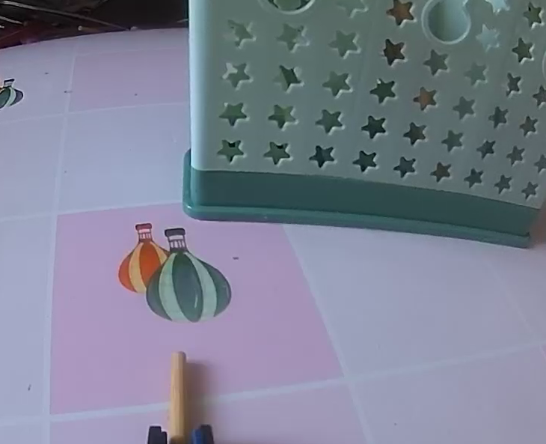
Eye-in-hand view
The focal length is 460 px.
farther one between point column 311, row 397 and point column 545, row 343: point column 545, row 343
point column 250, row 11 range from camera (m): 0.145
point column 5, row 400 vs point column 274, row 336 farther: point column 274, row 336
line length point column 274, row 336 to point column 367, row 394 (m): 0.038
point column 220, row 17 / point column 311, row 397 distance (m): 0.128
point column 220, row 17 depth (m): 0.145
